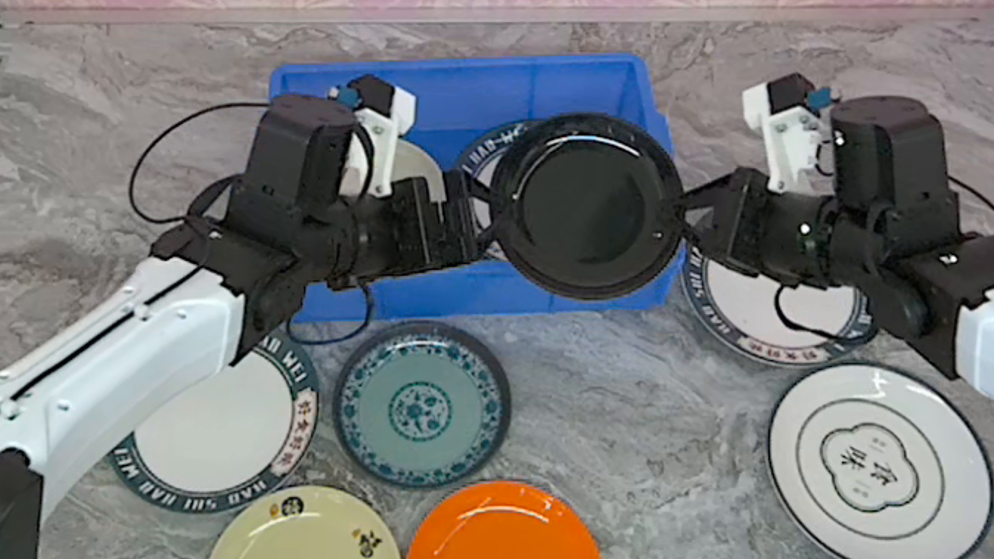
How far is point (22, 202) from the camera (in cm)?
108.3
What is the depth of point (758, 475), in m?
0.90
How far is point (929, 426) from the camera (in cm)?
91.8
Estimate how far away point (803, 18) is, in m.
1.25
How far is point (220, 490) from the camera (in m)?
0.89
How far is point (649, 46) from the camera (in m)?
1.21
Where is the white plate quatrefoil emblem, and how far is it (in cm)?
(884, 466), 89.9 cm
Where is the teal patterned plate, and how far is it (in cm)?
(421, 406), 93.8 cm
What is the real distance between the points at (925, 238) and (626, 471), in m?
0.35
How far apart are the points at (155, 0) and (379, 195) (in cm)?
59.1
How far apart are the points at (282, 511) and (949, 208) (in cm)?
54.7
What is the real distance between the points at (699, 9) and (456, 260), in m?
0.63
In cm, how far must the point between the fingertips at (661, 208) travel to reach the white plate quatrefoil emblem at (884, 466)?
29.2
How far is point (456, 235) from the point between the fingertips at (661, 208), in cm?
18.5
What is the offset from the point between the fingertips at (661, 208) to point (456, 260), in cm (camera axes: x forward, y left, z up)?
-9.1, 16.1, -2.9
